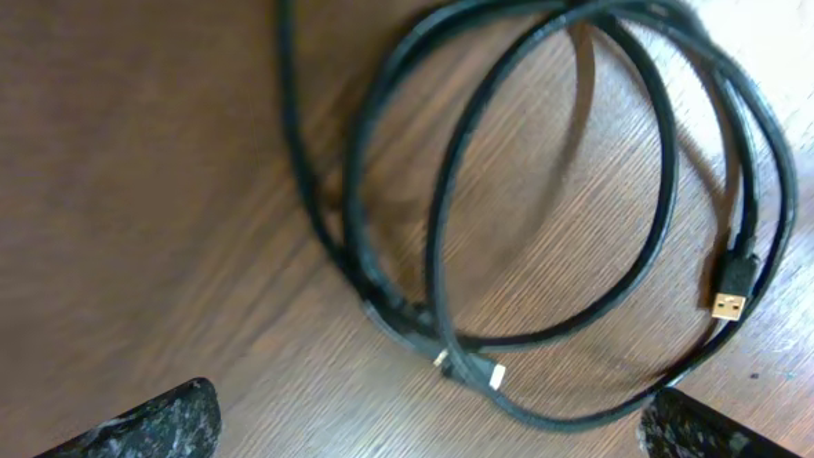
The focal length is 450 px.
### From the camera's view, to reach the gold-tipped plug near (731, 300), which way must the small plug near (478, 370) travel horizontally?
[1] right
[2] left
[1]

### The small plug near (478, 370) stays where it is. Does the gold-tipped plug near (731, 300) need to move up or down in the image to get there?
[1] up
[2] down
[2]

